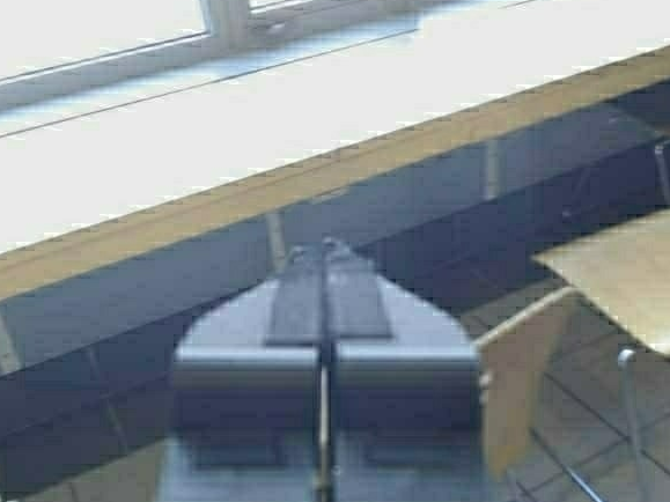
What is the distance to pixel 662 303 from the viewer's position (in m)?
1.261

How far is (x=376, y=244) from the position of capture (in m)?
1.977

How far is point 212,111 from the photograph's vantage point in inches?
57.12

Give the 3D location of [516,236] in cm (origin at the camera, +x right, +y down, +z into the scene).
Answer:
(52.9, -4.3, 216.4)

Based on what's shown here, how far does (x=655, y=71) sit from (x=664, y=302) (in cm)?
60.1

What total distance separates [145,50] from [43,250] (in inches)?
29.47

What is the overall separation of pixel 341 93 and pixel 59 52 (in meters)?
0.680

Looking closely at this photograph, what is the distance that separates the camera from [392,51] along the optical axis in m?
1.655

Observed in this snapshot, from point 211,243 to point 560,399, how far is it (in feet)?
2.855

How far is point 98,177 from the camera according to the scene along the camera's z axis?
4.106 feet

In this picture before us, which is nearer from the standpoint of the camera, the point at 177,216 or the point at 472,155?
the point at 177,216

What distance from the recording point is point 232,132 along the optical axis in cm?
135.6

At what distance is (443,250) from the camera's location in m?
2.078

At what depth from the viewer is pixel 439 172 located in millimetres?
1995

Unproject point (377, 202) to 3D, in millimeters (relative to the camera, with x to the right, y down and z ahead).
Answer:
(111, -126, 1938)

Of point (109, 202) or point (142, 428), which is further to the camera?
point (142, 428)

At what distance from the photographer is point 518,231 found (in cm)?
216.8

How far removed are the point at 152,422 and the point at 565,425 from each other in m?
0.922

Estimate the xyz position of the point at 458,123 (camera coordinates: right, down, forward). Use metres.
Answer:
(0.233, -0.242, 1.395)

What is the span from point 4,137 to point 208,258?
0.537 m
